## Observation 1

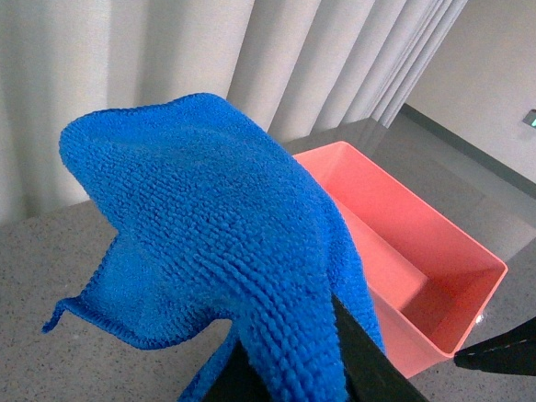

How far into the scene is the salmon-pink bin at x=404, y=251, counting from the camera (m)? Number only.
0.635
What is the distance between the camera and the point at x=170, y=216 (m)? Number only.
0.091
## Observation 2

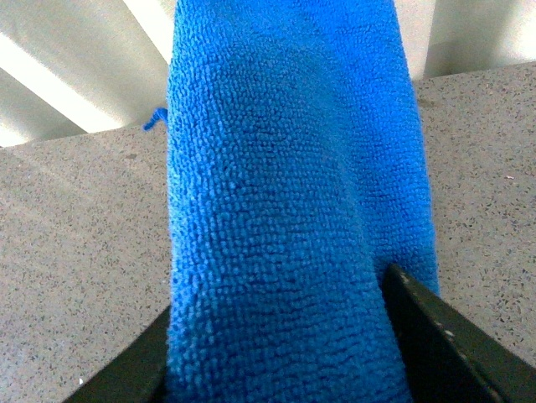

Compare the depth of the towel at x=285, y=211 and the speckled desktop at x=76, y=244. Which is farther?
speckled desktop
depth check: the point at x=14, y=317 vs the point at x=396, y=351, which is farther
point at x=14, y=317
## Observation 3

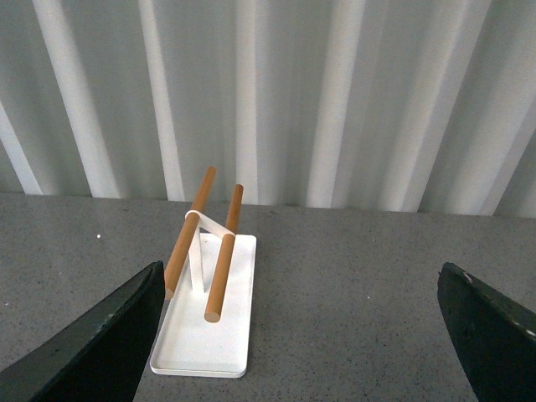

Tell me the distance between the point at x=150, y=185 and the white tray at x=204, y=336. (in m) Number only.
0.409
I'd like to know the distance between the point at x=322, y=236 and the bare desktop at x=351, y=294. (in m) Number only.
0.144
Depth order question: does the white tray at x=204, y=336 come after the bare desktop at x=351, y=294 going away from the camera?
no
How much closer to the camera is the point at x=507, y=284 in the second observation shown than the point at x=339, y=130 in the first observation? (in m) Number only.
0.765
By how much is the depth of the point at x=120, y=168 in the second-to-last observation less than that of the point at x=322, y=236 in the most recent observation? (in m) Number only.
0.253
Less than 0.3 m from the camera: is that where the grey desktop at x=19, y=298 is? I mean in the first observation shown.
no
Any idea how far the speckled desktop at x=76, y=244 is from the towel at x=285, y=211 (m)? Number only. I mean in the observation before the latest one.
0.311
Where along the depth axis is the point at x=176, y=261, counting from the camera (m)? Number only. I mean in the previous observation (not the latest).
0.069
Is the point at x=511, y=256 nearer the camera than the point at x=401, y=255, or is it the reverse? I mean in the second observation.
point at x=401, y=255
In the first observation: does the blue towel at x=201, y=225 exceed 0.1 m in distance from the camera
no
